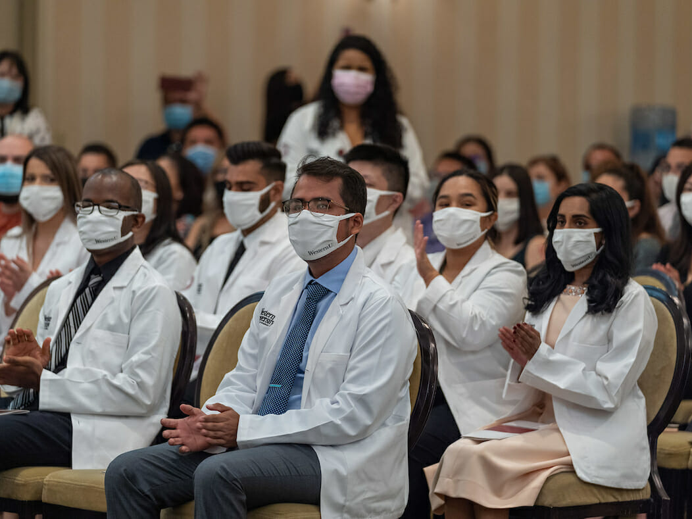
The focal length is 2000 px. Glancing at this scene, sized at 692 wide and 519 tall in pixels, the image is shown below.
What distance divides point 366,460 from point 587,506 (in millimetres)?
961

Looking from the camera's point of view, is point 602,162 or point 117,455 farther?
point 602,162

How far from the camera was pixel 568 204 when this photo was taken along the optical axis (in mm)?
6943

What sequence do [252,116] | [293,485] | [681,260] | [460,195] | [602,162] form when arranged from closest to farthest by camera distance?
[293,485] → [460,195] → [681,260] → [602,162] → [252,116]

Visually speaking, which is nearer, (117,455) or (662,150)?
(117,455)

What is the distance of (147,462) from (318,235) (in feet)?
2.83

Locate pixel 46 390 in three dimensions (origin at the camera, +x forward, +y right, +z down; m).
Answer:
(6.72, -1.01, 0.44)

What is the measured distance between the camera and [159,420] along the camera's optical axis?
691 cm

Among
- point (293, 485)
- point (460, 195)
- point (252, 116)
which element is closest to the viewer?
point (293, 485)

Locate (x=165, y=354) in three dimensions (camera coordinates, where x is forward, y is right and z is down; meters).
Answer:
(6.78, -0.61, 0.32)

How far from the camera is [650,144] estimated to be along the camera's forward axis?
18818 millimetres

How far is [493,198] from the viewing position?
26.1 feet

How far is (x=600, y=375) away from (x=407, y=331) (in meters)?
0.90

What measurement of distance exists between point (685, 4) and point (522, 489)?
14115 millimetres

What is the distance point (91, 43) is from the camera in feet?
53.3

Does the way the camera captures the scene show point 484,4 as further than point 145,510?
Yes

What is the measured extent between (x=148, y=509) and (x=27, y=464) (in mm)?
1037

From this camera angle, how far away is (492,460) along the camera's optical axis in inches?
246

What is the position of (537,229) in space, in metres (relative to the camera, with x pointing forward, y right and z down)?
(11.18, 1.07, -0.17)

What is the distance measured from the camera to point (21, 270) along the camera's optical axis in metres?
8.86

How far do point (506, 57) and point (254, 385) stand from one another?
1284 cm

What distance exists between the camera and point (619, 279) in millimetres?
6658

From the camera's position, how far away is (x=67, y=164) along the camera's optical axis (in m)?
9.62
